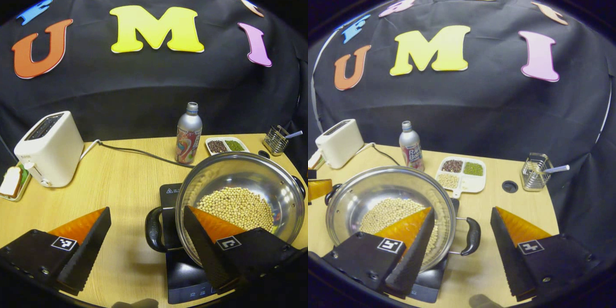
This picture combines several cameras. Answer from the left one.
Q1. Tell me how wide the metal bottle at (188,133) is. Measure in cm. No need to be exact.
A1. 6 cm

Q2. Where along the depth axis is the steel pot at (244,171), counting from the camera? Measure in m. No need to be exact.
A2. 0.24 m

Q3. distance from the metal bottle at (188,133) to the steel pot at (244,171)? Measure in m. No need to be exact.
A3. 0.15 m

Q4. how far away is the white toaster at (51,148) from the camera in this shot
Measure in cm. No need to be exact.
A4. 27 cm

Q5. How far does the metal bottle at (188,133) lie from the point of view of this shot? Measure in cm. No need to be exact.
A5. 31 cm

